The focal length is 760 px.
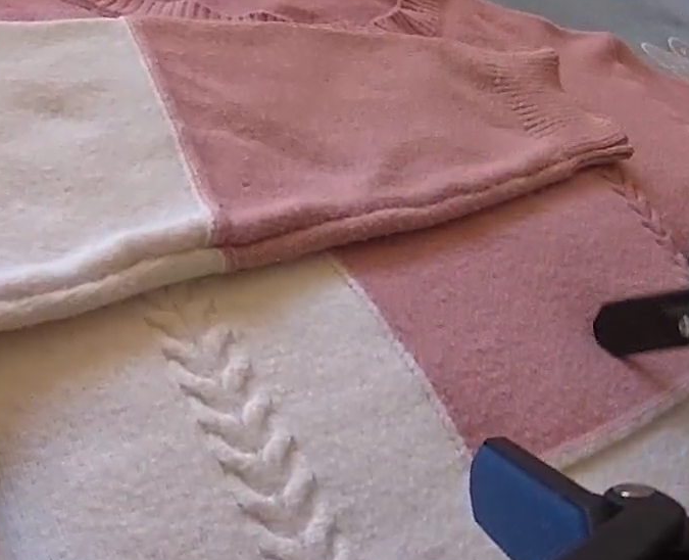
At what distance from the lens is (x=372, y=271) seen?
227mm

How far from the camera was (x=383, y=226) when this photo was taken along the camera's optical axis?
0.236 metres

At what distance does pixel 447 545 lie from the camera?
17.0 cm

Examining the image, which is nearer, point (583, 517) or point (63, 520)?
point (583, 517)

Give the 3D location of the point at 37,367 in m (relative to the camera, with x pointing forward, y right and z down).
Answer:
(0.159, -0.068, 0.020)

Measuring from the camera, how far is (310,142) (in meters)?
0.260

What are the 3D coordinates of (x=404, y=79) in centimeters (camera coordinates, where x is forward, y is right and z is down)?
(31.3, 2.7, -8.4)

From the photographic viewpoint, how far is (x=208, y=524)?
151 millimetres

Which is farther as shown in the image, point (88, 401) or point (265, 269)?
point (265, 269)

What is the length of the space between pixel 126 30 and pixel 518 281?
163mm

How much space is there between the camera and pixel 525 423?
8.11 inches

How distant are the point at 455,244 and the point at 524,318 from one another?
34 mm

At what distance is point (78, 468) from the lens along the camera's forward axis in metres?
0.147

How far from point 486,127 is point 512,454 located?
0.206m

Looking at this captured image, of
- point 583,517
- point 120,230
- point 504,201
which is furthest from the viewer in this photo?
point 504,201

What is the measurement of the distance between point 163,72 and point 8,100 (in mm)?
56

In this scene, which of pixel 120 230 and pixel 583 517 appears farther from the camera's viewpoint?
pixel 120 230

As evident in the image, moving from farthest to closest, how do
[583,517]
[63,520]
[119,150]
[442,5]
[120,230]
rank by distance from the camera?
[442,5] > [119,150] > [120,230] > [63,520] > [583,517]

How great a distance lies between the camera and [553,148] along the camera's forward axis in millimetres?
312

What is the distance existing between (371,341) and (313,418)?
33 millimetres

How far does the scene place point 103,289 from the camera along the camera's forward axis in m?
0.176

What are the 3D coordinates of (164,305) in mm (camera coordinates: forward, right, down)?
(187, -45, 6)

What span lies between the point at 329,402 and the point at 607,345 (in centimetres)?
10.8
